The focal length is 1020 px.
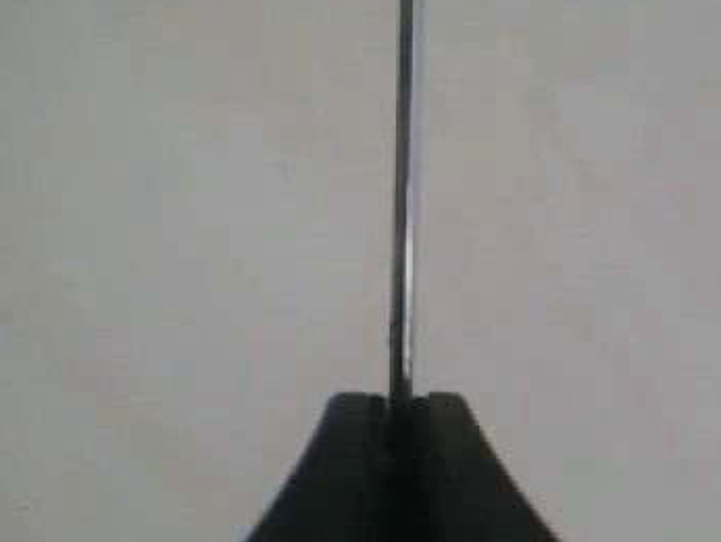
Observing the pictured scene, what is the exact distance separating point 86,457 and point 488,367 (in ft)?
0.327

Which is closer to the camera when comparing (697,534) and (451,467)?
(451,467)

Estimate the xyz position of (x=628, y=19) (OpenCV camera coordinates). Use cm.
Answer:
(7.0, -6.6, 26.4)

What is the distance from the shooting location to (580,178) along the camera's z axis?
0.262m

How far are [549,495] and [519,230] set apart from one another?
0.216 ft

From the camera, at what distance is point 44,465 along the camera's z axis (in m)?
0.253

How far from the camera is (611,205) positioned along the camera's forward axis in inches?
10.32

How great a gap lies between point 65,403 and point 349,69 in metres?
0.107

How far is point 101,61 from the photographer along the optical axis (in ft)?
0.841

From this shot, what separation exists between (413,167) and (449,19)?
0.132 ft

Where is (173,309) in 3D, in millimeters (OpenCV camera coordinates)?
(-46, 9, 256)

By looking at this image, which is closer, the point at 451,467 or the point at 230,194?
the point at 451,467

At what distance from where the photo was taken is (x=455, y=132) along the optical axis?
26.0 cm

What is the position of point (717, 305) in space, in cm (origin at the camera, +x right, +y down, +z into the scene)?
(9.2, 0.9, 26.3)

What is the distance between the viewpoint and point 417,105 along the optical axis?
258mm

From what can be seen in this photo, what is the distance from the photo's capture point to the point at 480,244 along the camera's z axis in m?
0.260

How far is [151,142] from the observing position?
0.842 ft

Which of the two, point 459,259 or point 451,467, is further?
point 459,259

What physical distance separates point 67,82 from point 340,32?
0.227 ft

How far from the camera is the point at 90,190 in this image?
0.838 feet

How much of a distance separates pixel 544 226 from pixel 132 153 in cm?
10.6
